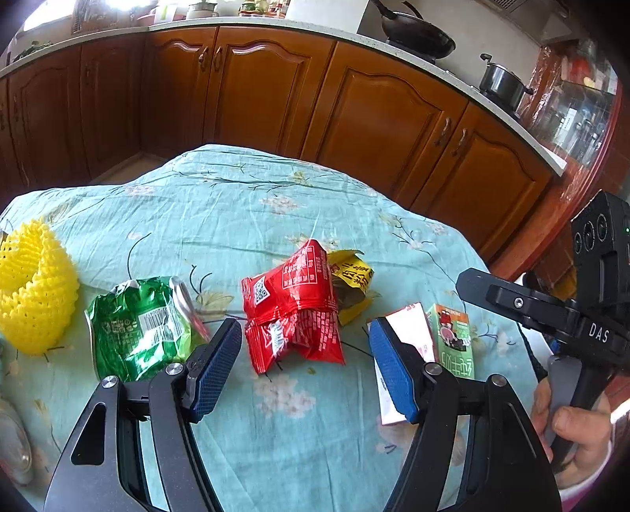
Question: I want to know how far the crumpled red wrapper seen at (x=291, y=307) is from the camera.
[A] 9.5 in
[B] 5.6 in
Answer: [B]

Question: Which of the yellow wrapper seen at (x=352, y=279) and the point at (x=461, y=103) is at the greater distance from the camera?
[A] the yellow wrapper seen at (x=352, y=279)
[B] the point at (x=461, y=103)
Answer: [B]

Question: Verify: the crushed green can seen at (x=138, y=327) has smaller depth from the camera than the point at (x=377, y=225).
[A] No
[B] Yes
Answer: [B]

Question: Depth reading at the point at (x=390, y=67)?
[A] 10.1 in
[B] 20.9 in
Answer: [B]

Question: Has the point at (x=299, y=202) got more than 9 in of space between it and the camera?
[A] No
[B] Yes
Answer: [B]

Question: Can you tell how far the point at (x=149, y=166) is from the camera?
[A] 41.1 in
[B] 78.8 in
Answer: [A]

